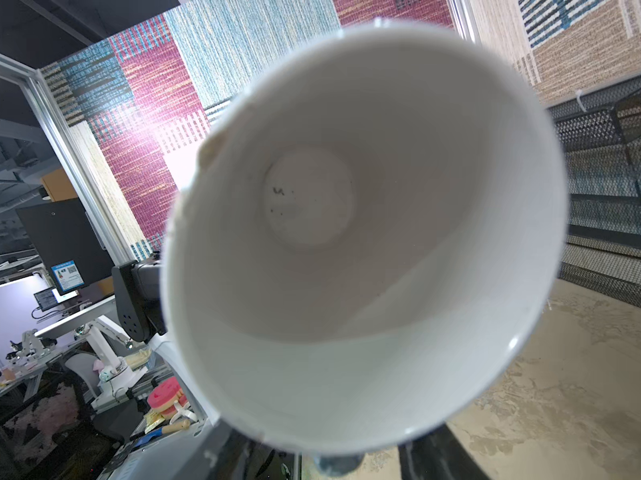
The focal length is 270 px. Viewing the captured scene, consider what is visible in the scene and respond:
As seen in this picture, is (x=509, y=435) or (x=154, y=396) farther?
(x=154, y=396)

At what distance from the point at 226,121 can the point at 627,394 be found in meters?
0.612

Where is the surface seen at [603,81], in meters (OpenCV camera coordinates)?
(0.489, -0.256, 0.446)

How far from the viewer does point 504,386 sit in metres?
0.471

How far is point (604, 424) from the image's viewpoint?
1.176ft

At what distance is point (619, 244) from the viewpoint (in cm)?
51.8

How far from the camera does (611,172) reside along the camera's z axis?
0.495 meters

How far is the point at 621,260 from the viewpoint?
52.2 cm

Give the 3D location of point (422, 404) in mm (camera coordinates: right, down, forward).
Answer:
(24, 35, 62)

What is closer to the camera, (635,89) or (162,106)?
(635,89)

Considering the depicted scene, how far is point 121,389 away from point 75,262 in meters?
0.660

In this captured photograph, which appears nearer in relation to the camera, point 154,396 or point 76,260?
point 76,260

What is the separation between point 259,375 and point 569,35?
2.366 ft

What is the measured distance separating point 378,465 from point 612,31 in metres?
0.755

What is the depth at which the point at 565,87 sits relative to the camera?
1.666ft

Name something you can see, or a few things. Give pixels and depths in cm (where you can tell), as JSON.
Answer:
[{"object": "cluttered bench", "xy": [0, 386]}, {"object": "dark monitor", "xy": [62, 245], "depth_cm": 74.1}]

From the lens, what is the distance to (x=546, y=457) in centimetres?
35.6

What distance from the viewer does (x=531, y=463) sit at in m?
0.357
